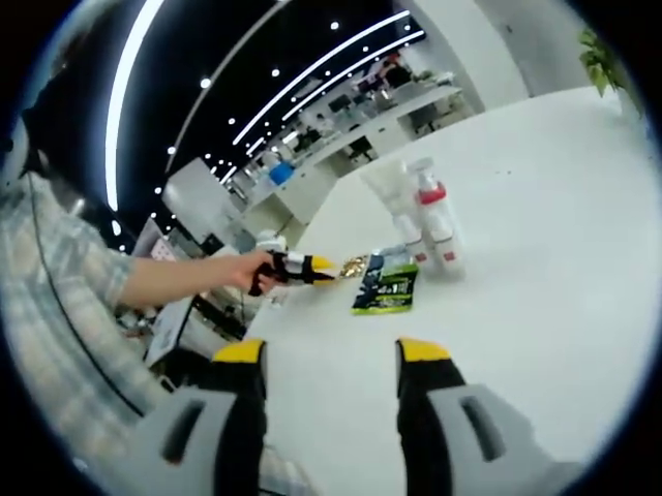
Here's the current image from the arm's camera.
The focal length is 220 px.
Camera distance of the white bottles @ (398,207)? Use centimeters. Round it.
28 centimeters
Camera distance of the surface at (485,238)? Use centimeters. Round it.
29 centimeters
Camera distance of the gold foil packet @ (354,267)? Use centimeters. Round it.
47 centimeters
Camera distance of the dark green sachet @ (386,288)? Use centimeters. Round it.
36 centimeters
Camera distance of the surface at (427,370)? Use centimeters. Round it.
7 centimeters
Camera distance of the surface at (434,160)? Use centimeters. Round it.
61 centimeters
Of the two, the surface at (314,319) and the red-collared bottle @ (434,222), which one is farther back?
the surface at (314,319)
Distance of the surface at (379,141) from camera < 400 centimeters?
yep
